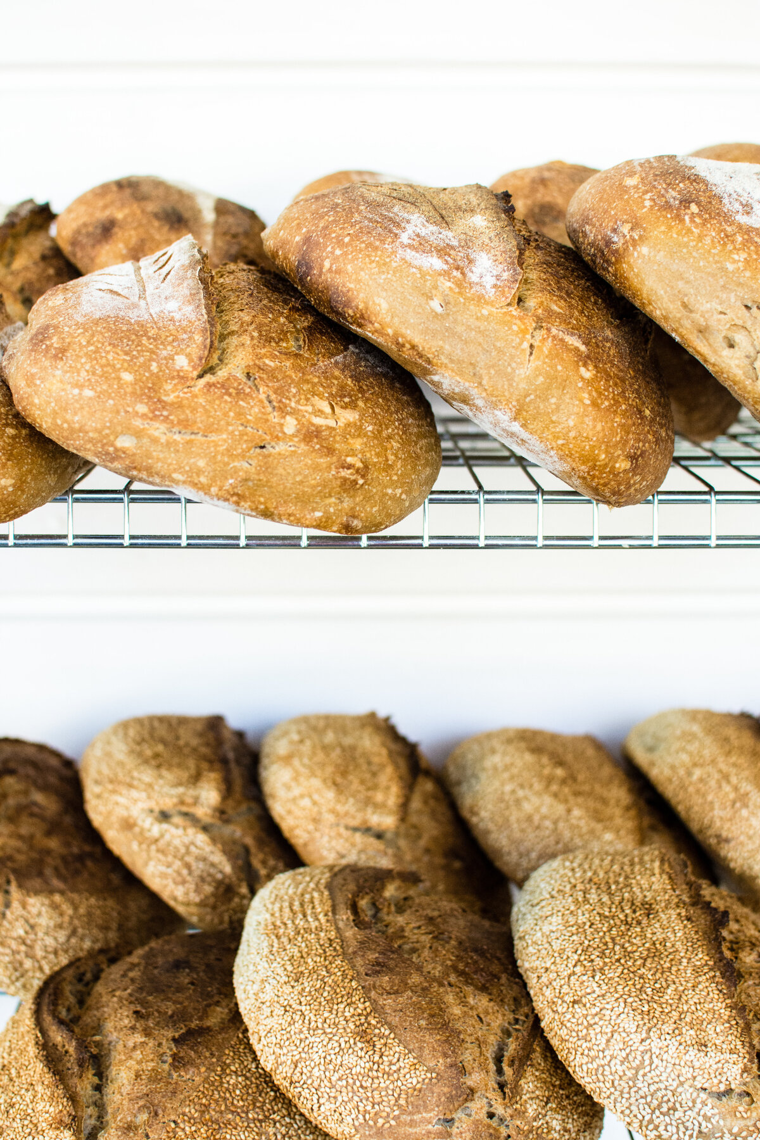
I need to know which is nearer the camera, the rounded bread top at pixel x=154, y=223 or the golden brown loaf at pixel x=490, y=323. golden brown loaf
